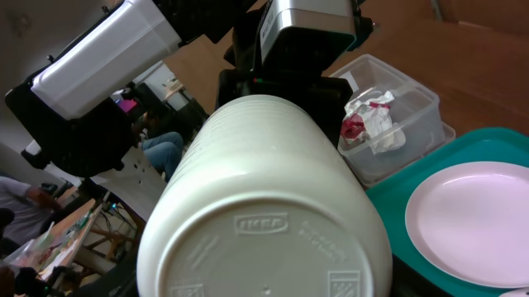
Q1. Estimate the vertical offset, in the tool frame, from the end-effector axis to the cup at pixel (264, 209).
(A) down by 0.027 m
(B) up by 0.027 m
A1. B

Q2. Distance of the cup at pixel (264, 209) from the lens?
(A) 0.040 m
(B) 0.123 m
(C) 0.071 m
A2. C

